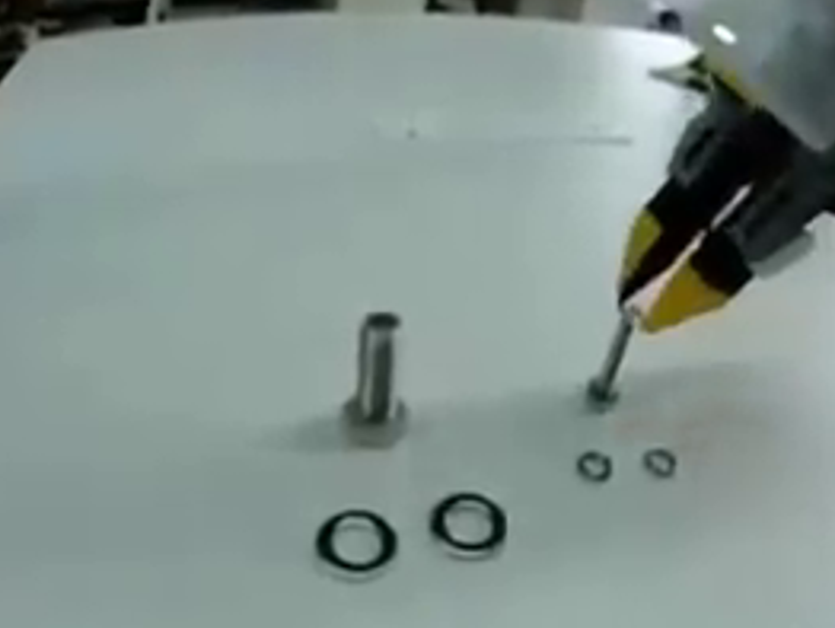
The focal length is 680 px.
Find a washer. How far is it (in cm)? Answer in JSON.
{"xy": [358, 514], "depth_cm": 30.8}
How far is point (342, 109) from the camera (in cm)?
68.8
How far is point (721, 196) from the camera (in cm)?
29.1
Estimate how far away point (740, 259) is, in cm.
27.5
